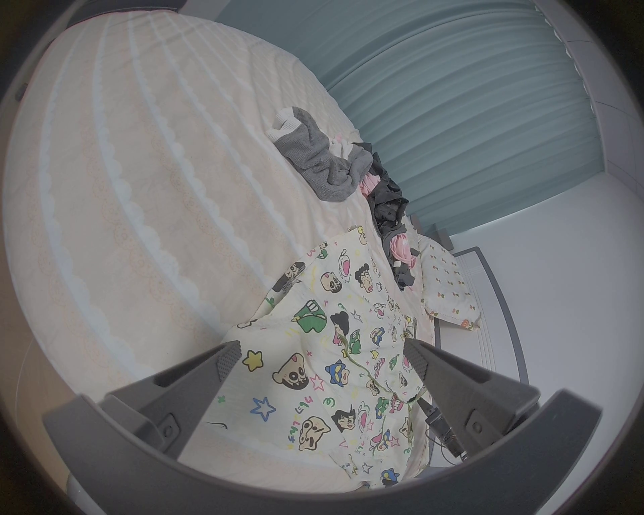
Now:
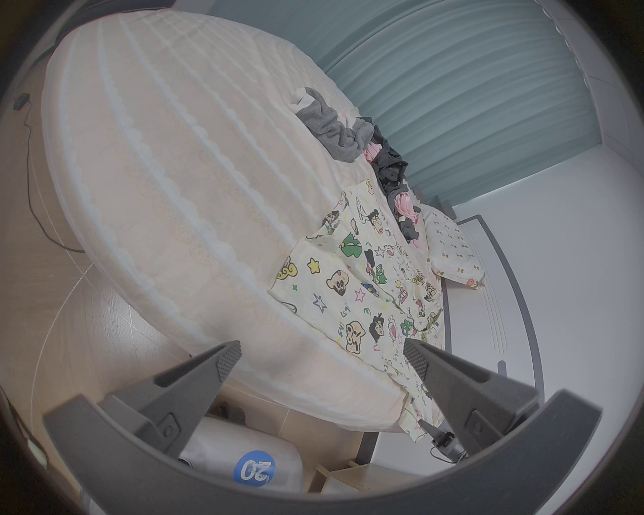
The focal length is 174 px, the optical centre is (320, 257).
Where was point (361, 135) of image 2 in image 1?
[356, 167]
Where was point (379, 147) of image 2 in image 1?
[378, 179]
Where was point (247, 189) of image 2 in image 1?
[177, 276]
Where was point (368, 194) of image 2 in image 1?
[359, 245]
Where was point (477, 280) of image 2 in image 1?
[472, 321]
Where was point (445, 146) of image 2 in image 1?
[447, 174]
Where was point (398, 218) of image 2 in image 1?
[393, 263]
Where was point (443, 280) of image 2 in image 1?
[436, 320]
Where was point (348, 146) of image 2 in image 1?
[339, 183]
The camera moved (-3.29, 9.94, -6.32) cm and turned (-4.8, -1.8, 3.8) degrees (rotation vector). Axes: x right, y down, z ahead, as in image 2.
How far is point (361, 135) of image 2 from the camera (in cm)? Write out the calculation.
In image 1: (356, 167)
Lens distortion: too large to triangulate
Depth by eye ≈ 46.9 cm
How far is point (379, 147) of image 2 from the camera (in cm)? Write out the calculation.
In image 1: (378, 179)
Lens distortion: too large to triangulate
Depth by eye ≈ 58.2 cm
